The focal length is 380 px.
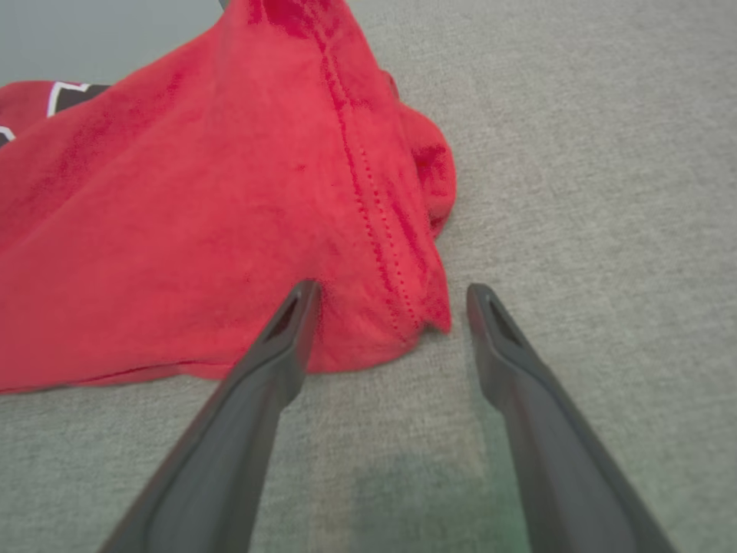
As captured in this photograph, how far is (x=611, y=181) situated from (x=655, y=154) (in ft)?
0.074

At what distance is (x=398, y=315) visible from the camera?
0.103 meters

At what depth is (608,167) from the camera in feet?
0.421

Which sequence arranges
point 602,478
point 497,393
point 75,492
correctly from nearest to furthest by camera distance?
1. point 602,478
2. point 497,393
3. point 75,492

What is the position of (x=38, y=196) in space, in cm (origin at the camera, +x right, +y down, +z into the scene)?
(-11.9, -2.9, 14.0)

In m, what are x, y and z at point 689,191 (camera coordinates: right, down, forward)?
(0.110, -0.029, 0.118)

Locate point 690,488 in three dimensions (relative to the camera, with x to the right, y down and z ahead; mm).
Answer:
(76, 51, 82)

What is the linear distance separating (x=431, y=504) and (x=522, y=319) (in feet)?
0.181

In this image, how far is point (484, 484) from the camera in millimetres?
90

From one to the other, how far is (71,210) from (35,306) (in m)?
0.034

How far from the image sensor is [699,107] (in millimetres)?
136

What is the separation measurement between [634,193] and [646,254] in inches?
0.99

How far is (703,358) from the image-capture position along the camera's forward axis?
9.4 cm

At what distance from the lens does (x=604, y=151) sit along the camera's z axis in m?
0.132

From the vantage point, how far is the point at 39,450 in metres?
0.115

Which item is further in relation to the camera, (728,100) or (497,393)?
(728,100)

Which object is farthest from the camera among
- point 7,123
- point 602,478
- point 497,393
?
point 7,123

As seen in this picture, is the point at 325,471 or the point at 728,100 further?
the point at 728,100

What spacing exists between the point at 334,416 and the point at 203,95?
0.121 metres

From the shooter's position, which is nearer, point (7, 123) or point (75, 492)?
point (75, 492)

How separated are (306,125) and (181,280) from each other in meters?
0.061

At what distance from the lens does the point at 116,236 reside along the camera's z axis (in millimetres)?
127

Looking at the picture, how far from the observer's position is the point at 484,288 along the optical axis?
0.098 m
